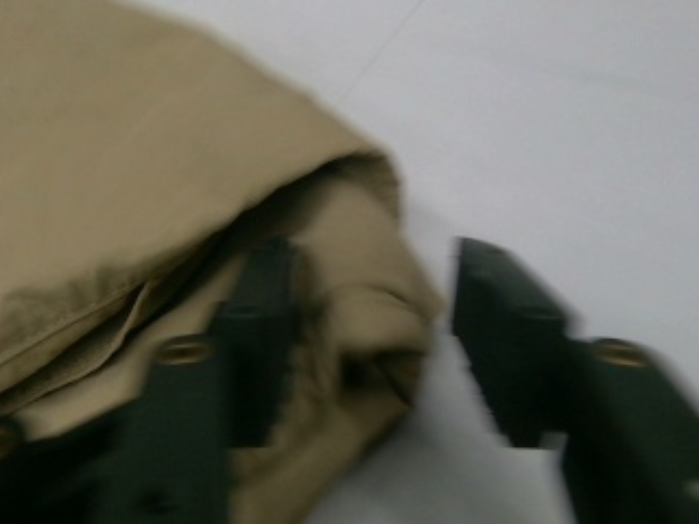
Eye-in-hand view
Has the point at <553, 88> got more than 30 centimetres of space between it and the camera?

no

